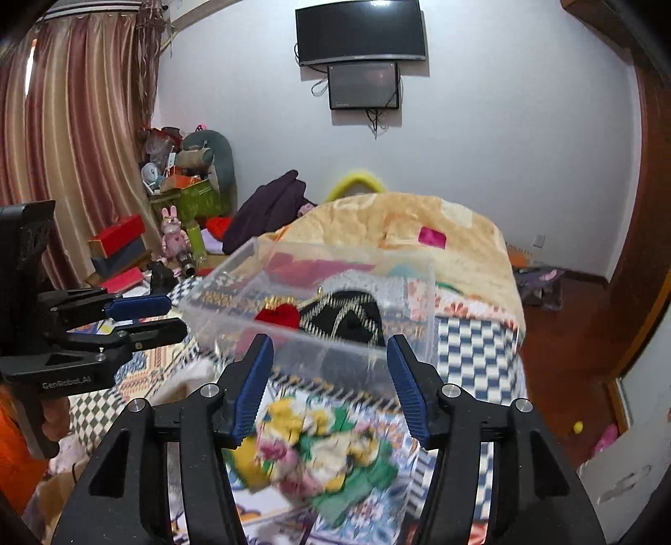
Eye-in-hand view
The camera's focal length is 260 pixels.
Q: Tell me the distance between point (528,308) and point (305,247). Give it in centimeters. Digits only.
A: 146.0
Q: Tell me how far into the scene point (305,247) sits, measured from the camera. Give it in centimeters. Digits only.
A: 35.6
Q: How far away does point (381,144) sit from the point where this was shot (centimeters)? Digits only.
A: 137.1
